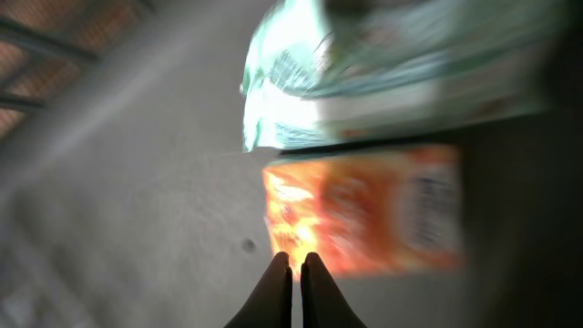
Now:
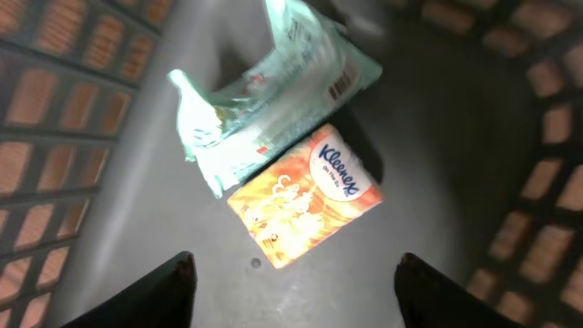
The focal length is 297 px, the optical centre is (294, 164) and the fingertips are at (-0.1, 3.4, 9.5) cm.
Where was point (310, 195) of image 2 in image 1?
[369, 218]
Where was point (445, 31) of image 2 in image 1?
out of view
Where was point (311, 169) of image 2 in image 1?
[395, 190]
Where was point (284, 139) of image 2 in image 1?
[383, 132]
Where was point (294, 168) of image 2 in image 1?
[374, 177]
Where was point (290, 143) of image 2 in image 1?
[383, 138]
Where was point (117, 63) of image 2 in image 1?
out of view
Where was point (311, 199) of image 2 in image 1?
[368, 223]
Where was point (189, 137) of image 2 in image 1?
[266, 56]
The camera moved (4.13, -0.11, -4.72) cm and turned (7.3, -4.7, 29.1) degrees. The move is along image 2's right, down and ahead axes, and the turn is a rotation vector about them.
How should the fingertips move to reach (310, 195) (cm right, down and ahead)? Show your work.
Same point in image 1: (369, 218)
Lens distortion: small
Corrected for the turn = (369, 218) rotated by (-7.3, 4.7, -29.1) degrees = (424, 206)
Parallax in x = 424 - 310 = 114 px
Pixels from centre = 424 - 294 = 130 px
Depth = (focal length × move right - pixels from centre × move ahead) / parallax = (297 × 4.13 - 130 × (-4.72)) / 114 = (1226.61 - (-613.6)) / 114 = 1840.21 / 114 = 16.1 cm
Right of the camera = (x - centre x) × depth / focal length = (310 - 294) × 16.1 / 297 = 0.9 cm
Down from the camera = (y - centre y) × depth / focal length = (195 - 164) × 16.1 / 297 = 1.7 cm
From the fingertips = (right, down, depth) - fingertips = (0.9, 1.7, 16.1) - (-0.1, 3.4, 9.5) = (1.0, -1.7, 6.6) cm
Would closing now pinch that exact spot? no
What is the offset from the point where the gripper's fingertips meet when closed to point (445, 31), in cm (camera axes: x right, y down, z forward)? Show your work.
Same point in image 1: out of view, so can't triangulate
Estimated depth ≈ 16.3 cm
Right of the camera ≈ 8.4 cm
Down from the camera ≈ -7.4 cm
From the fingertips = (right, down, depth) - fingertips = (8.4, -7.4, 16.3) - (-0.1, 3.4, 9.5) = (8.5, -10.8, 6.8) cm
Would closing now pinch that exact spot? no
